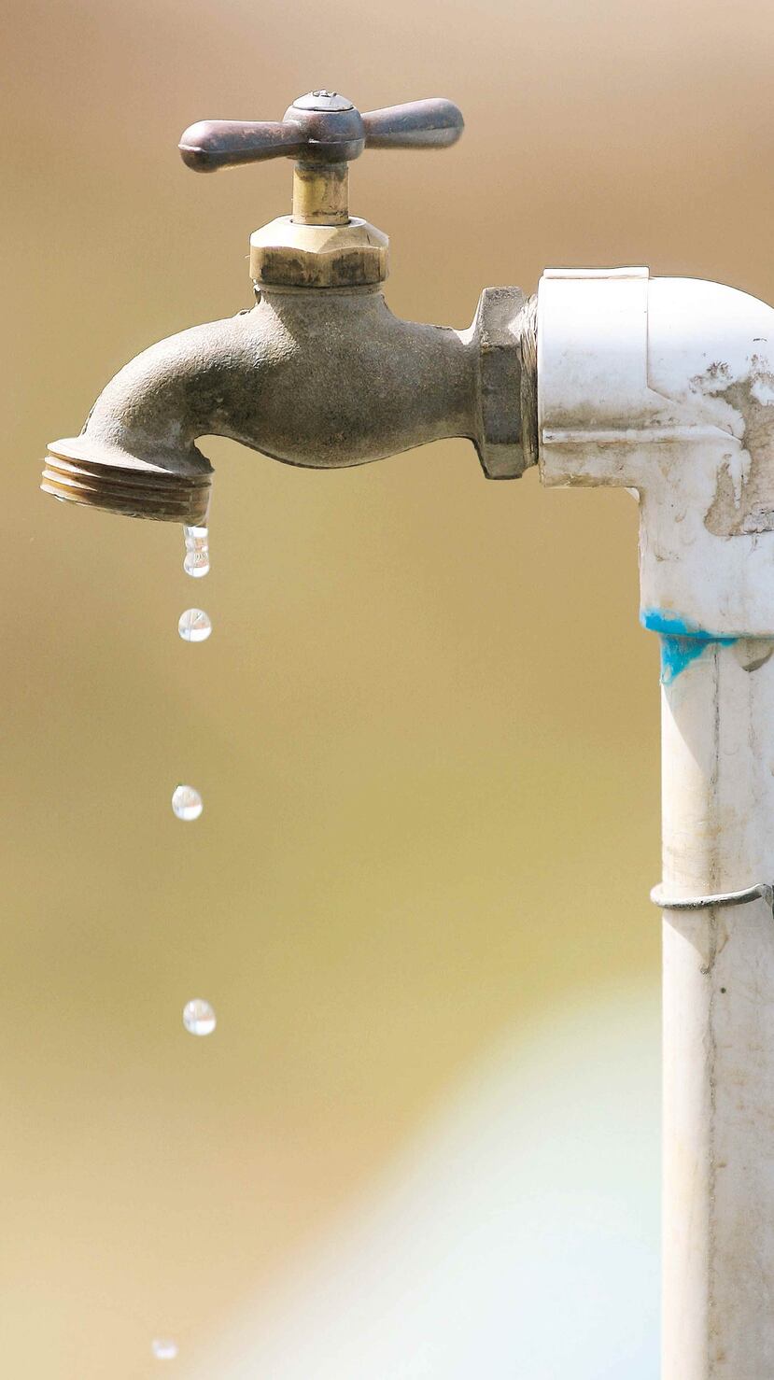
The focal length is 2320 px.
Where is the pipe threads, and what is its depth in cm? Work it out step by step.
Pixel: (127, 490)
Endpoints: (43, 475), (207, 504)
Apparent span = √((207 - 43)² + (504 - 475)²) = 167 px
Real span ≈ 2.7 cm
Distance from the camera = focal length × real span / apparent span = 2320 × 2.7 / 167 = 37.5 cm
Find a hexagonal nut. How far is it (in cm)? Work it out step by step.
Pixel: (317, 254)
Endpoints: (250, 254), (387, 254)
Apparent span = 387 - 250 = 137 px
Real span ≈ 2.2 cm
Distance from the camera = focal length × real span / apparent span = 2320 × 2.2 / 137 = 37.3 cm
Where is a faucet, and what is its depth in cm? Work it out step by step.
Pixel: (306, 340)
Endpoints: (75, 501), (459, 133)
Apparent span = √((459 - 75)² + (501 - 133)²) = 532 px
Real span ≈ 8.7 cm
Distance from the camera = focal length × real span / apparent span = 2320 × 8.7 / 532 = 37.9 cm
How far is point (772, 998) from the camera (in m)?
0.383
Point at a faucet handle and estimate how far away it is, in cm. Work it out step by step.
Pixel: (320, 133)
Endpoints: (179, 147), (461, 119)
Apparent span = √((461 - 179)² + (147 - 119)²) = 283 px
Real span ≈ 4.6 cm
Distance from the camera = focal length × real span / apparent span = 2320 × 4.6 / 283 = 37.7 cm
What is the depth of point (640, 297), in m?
0.366
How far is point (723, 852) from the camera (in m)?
0.381
